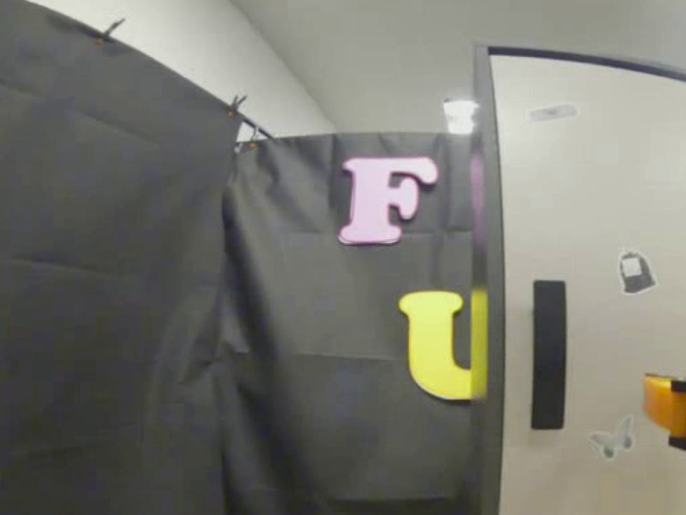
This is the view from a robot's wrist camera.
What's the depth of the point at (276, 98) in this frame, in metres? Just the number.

2.53

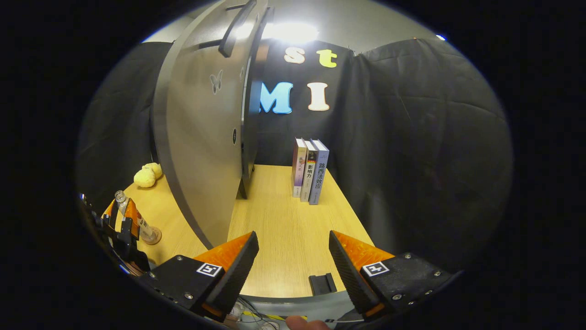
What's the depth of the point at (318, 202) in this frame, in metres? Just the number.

0.59

